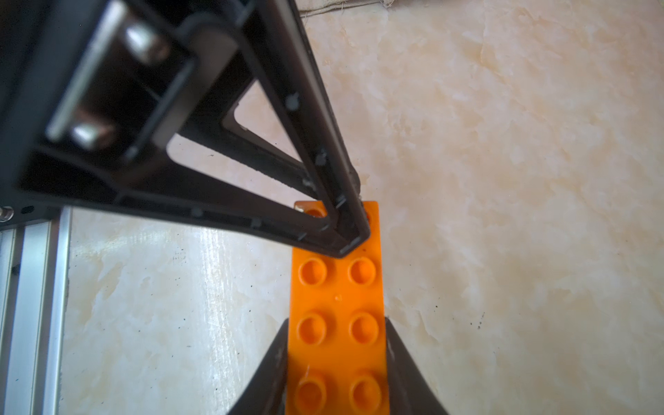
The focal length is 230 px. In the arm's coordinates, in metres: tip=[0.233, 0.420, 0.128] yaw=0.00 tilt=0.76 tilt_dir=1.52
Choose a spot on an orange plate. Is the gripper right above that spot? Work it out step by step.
Orange plate: at (337, 370)
Going straight down, the gripper lands at: (334, 332)
Offset right in the image ≈ 0.000 m
Offset up in the image ≈ -0.005 m
Image right, in the arm's axes = (cos(yaw), sin(yaw)) = (cos(0.00), sin(0.00)) = (1.000, 0.000)
Image up, in the arm's axes = (-sin(yaw), cos(yaw)) = (0.000, 1.000)
Move = offset right * image right + offset up * image up = 0.000 * (1.000, 0.000) + (-0.005) * (0.000, 1.000) = (0.000, -0.005) m
Target = tip + move = (0.233, 0.420) + (0.000, -0.005) = (0.233, 0.415) m
Distance to move = sqrt(0.000^2 + (-0.005)^2) = 0.005 m
Lined up (within 0.02 m)? 0.005 < 0.02, so yes
